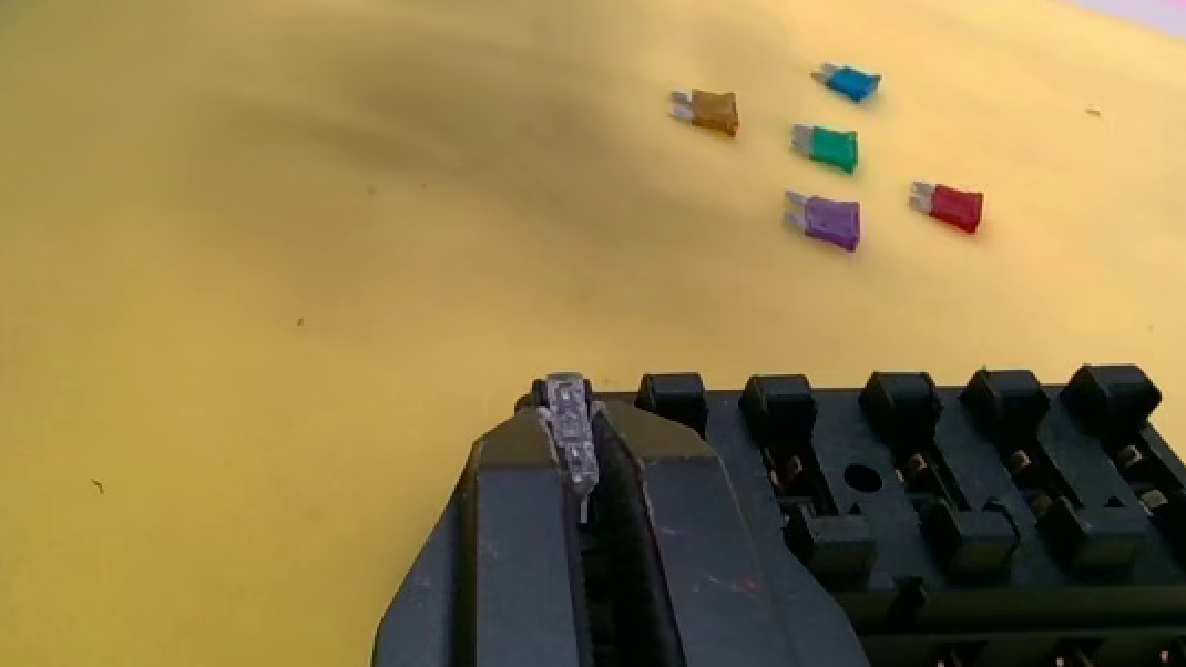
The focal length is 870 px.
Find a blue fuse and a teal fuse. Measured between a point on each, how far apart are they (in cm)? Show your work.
Blue fuse: pixel (847, 83), depth ≈ 28.5 cm
Teal fuse: pixel (814, 140), depth ≈ 24.9 cm
Difference across the image ≈ 3.7 cm
Depth difference = 28.5 - 24.9 = 3.6 cm
Distance = √(difference across the image² + depth difference²) = √(3.7² + 3.6²) = 5.2 cm
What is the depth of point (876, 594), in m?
0.105
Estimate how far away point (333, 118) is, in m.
0.210
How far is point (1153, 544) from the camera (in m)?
0.115
